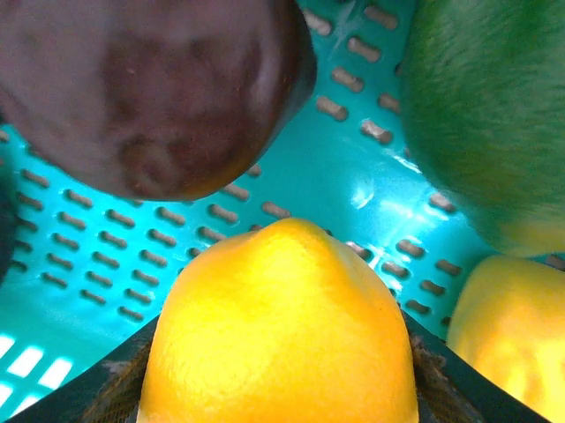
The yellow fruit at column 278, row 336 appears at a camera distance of 0.06 m.
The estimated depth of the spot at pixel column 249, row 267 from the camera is 0.07 m.
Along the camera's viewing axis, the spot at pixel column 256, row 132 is 0.06 m out.
